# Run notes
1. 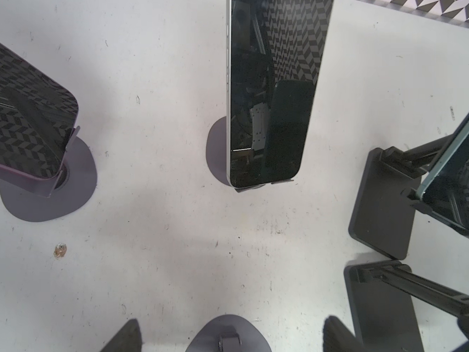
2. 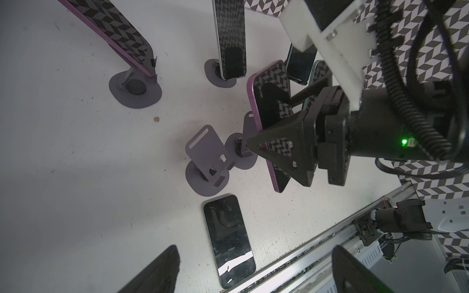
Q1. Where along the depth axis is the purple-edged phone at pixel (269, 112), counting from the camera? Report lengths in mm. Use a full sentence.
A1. Measured from the camera, the purple-edged phone at pixel (269, 112) is 181mm away.

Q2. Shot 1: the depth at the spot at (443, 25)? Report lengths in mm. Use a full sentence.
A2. The image puts the spot at (443, 25) at a depth of 442mm.

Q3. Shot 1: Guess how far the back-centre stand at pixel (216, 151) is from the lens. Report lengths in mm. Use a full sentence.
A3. From the lens, the back-centre stand at pixel (216, 151) is about 273mm away.

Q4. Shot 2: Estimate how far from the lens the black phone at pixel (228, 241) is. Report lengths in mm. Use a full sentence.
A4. Seen from the camera, the black phone at pixel (228, 241) lies at a depth of 315mm.

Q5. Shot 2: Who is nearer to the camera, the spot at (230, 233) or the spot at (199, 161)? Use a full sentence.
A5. Measured from the camera, the closer of the spot at (230, 233) and the spot at (199, 161) is the spot at (199, 161).

